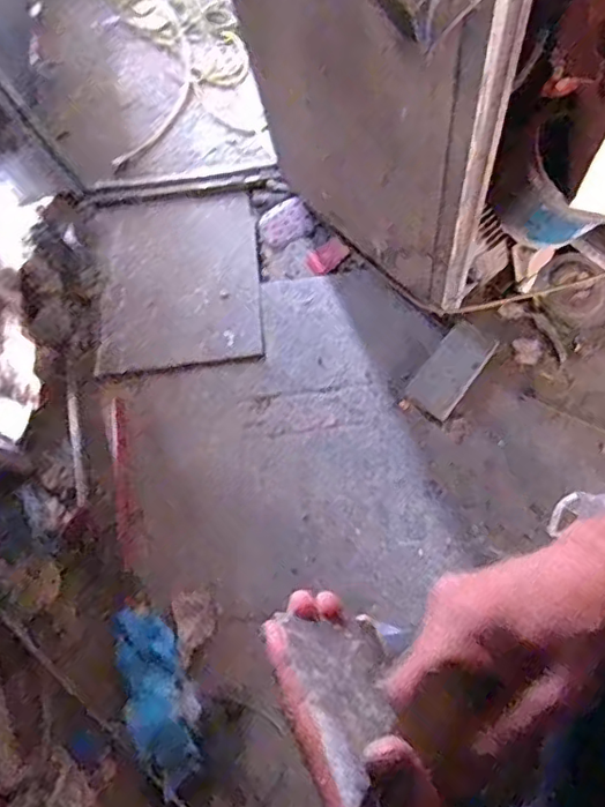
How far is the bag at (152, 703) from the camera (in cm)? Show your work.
Edge pixels: (124, 607), (185, 781)
Actual size ≈ 39.1 cm
Size in the image = √((185 − 124)² + (781 − 607)²) = 184 px
Focal length ≈ 650 px
Distance = focal length × actual size ÷ size in the image = 650 × 39.1 ÷ 184 = 138.1 cm
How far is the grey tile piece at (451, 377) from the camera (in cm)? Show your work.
Edge pixels: (480, 327), (420, 411)
Actual size ≈ 24.8 cm
Size in the image = √((480 − 420)² + (411 − 327)²) = 103 px
Distance = focal length × actual size ÷ size in the image = 650 × 24.8 ÷ 103 = 156.5 cm
